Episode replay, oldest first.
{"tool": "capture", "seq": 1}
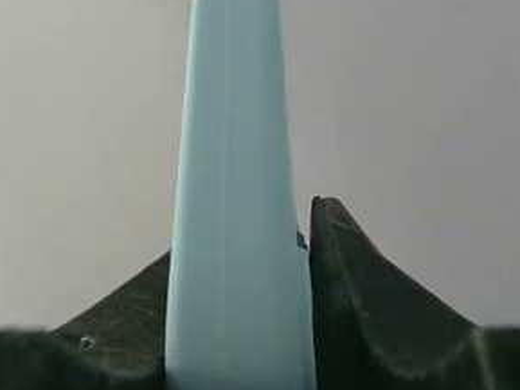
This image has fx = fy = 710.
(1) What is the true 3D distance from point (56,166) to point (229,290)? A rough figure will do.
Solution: 758 millimetres.
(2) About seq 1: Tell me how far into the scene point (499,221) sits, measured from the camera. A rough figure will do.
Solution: 730 millimetres.
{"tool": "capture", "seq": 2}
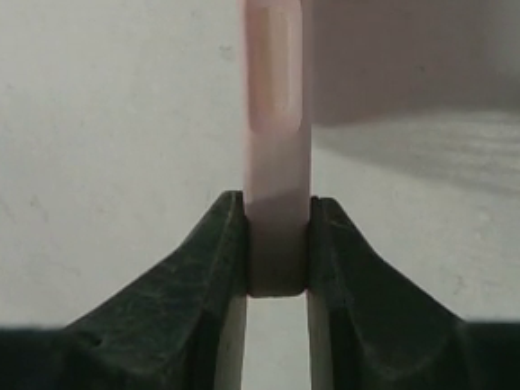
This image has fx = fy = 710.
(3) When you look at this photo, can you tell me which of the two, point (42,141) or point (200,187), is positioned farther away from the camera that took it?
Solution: Point (42,141).
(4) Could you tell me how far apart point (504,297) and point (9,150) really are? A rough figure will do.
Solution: 257 millimetres.
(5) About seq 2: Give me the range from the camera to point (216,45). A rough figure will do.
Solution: 209 millimetres.
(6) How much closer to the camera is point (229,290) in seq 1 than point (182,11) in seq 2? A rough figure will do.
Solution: 133 millimetres.
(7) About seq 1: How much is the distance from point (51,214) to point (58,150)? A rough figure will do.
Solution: 74 millimetres.
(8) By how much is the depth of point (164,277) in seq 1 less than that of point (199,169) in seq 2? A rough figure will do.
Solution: 146 millimetres.
